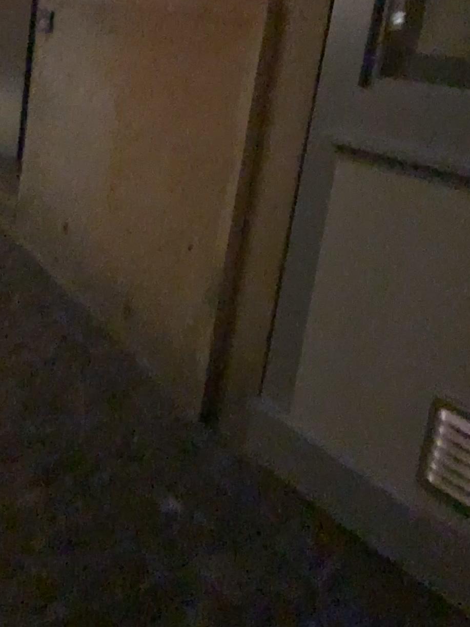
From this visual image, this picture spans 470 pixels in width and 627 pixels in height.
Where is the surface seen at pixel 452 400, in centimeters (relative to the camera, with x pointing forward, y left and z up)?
(160, -42, -17)

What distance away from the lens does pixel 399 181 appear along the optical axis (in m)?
1.65

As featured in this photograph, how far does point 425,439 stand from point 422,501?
0.13 m

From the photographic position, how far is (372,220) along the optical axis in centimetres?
172

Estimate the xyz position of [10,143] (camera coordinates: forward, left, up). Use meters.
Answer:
(3.24, 0.90, 0.68)

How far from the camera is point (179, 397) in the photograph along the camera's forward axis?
7.44ft

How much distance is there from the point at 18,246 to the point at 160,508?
4.88ft

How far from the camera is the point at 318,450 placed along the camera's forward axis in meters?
1.89

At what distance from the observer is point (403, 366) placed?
1.69m

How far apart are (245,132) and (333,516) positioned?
3.03 ft

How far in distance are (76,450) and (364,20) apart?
47.5 inches

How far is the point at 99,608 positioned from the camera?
1.60 m

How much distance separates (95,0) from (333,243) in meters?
1.30

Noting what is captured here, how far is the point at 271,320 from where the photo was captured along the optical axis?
1997mm

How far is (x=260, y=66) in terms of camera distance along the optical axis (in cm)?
194

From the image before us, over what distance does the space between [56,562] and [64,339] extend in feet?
3.05

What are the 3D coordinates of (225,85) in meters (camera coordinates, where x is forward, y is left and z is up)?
(2.03, 0.02, 0.57)

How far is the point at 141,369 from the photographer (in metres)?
2.42
